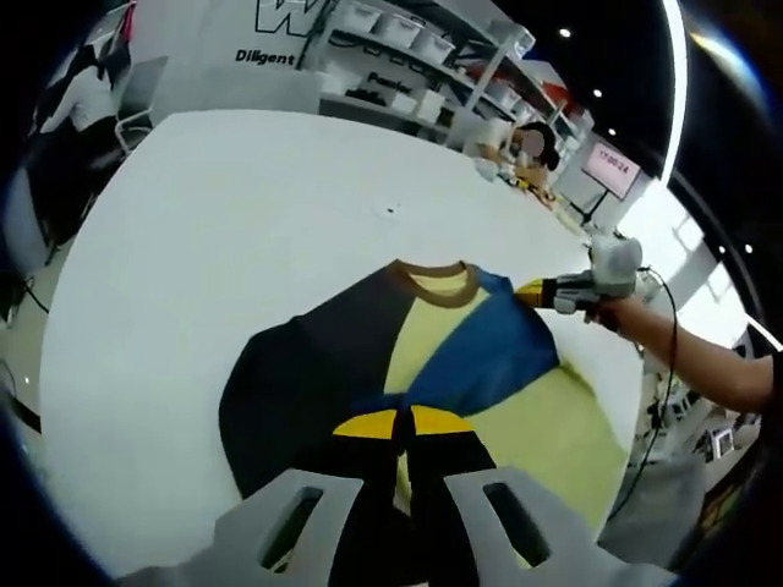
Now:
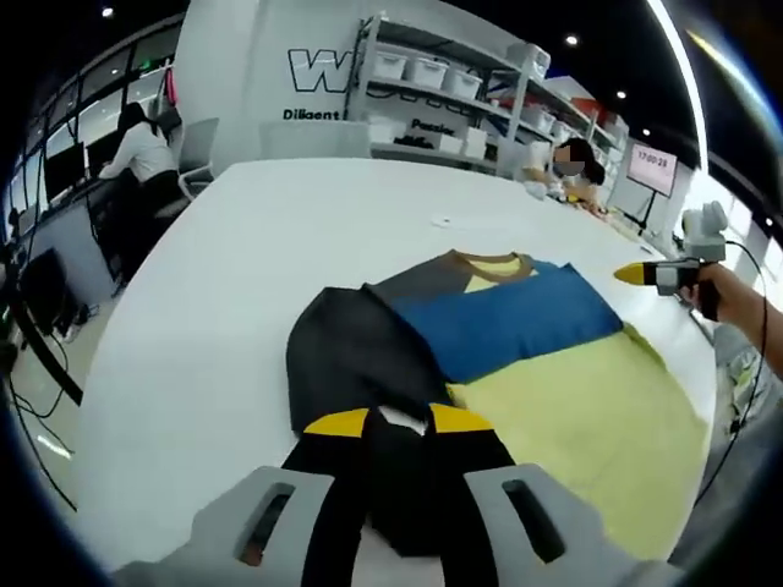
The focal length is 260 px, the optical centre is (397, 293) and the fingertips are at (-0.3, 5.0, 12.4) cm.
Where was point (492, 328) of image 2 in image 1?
[434, 370]
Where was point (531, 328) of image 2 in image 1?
[473, 369]
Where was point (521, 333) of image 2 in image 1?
[463, 375]
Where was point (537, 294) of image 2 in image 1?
[482, 324]
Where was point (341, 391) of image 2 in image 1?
[280, 450]
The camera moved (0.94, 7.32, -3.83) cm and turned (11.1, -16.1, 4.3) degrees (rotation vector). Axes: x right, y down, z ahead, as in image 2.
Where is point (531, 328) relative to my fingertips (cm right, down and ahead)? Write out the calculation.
Same point in image 1: (473, 369)
Lens distortion: small
Corrected for the turn = (473, 369) rotated by (-11.1, 16.1, -4.3) degrees = (583, 434)
Disparity in y = 434 - 328 = 106 px
Pixels from centre = 434 - 293 = 141 px
Depth = (focal length · move down - pixels from centre · move ahead) / disparity = (260 · 7.32 - 141 · (-3.83)) / 106 = (1903.2 - (-540.03)) / 106 = 2443.23 / 106 = 23.0 cm
Right of the camera ≈ 13.2 cm
Down from the camera ≈ 3.4 cm
Offset = (right, down, depth) - fingertips = (13.2, 3.4, 23.0) - (-0.3, 5.0, 12.4) = (13.5, -1.6, 10.6) cm
Between the fingers? no
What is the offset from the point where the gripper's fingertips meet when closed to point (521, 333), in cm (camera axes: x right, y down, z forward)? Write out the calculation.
Same point in image 1: (463, 375)
Lens distortion: small
Corrected for the turn = (463, 375) rotated by (-11.1, 16.1, -4.3) degrees = (570, 441)
Disparity in y = 441 - 333 = 108 px
Pixels from centre = 441 - 293 = 148 px
Depth = (focal length · move down - pixels from centre · move ahead) / disparity = (260 · 7.32 - 148 · (-3.83)) / 108 = (1903.2 - (-566.84)) / 108 = 2470.04 / 108 = 22.9 cm
Right of the camera ≈ 12.0 cm
Down from the camera ≈ 3.8 cm
Offset = (right, down, depth) - fingertips = (12.0, 3.8, 22.9) - (-0.3, 5.0, 12.4) = (12.3, -1.2, 10.5) cm
Between the fingers? no
